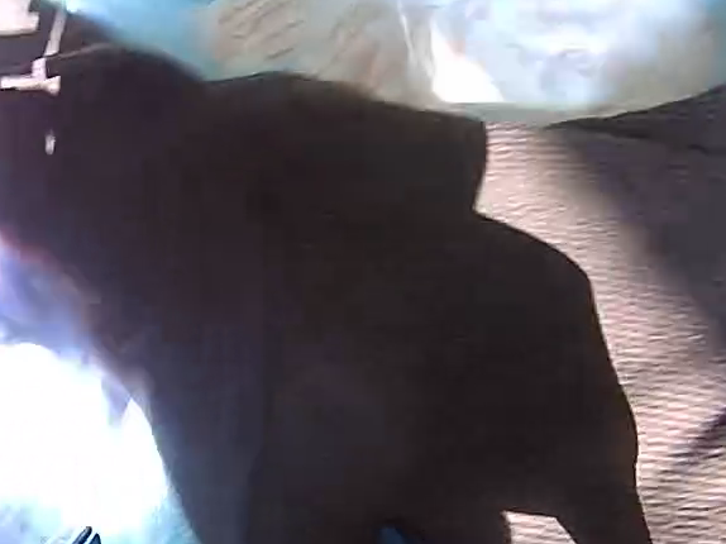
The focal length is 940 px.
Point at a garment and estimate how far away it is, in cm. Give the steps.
Location: (332, 339)
Edges: (159, 448), (519, 230)
Size in the image = √((519 − 159)² + (448 − 230)²) = 421 px
Actual size ≈ 8.3 cm
Distance = focal length × actual size ÷ size in the image = 940 × 8.3 ÷ 421 = 18.5 cm
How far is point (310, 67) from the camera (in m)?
0.23
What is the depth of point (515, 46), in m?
0.20
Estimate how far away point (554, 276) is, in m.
0.16
